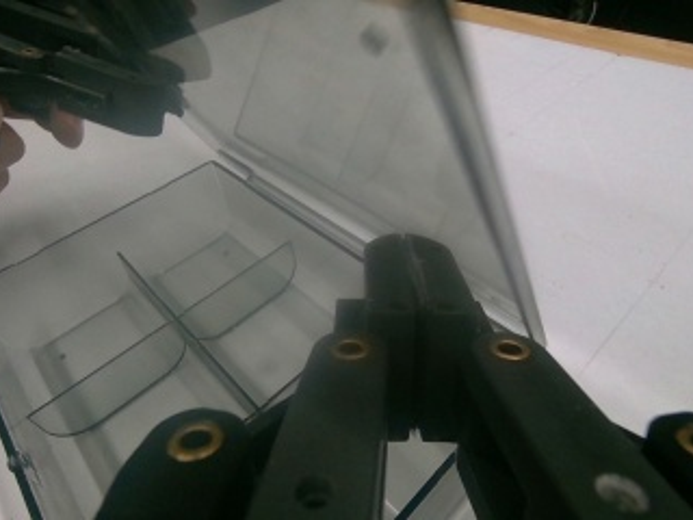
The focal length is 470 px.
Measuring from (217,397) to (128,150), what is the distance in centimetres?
23.1

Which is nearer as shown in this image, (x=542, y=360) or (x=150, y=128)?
(x=542, y=360)

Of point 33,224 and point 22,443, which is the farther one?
point 33,224

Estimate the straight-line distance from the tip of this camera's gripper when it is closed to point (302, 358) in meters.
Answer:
0.099

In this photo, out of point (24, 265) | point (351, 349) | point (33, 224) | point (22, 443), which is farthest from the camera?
point (33, 224)

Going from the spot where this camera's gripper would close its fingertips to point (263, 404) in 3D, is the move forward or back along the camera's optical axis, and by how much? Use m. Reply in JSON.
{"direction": "forward", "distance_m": 0.074}

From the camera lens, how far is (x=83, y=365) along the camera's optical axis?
8.30 inches

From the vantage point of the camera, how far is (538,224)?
24.0 cm

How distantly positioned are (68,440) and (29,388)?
0.127 feet

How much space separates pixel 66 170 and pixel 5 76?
165 mm

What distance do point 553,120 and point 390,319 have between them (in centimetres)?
28.4

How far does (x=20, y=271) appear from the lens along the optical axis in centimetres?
19.9

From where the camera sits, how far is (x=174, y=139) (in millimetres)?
348

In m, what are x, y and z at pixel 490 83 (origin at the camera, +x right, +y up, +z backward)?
(0.112, 0.137, -0.359)

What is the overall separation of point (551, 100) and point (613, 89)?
48 mm

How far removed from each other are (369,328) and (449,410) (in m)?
0.019

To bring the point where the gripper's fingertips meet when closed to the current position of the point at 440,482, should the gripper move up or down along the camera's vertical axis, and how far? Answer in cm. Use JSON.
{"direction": "down", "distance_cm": 4.3}

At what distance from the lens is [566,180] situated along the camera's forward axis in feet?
0.861

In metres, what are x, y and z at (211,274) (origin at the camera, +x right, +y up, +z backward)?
(-0.069, -0.007, -0.243)

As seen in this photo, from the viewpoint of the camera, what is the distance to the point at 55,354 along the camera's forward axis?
0.218 metres

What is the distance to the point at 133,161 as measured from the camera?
1.092 feet

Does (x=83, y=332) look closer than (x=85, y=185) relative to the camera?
Yes

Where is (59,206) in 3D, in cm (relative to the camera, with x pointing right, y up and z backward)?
(-18.1, 3.4, -30.4)

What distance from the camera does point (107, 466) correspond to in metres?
0.175

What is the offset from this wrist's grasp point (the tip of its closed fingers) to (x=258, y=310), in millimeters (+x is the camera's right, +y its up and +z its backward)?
(-54, -17, -108)

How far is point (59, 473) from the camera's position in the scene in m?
0.174

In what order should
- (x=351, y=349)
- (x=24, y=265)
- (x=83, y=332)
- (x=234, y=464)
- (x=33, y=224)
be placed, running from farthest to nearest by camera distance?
(x=33, y=224)
(x=83, y=332)
(x=24, y=265)
(x=351, y=349)
(x=234, y=464)
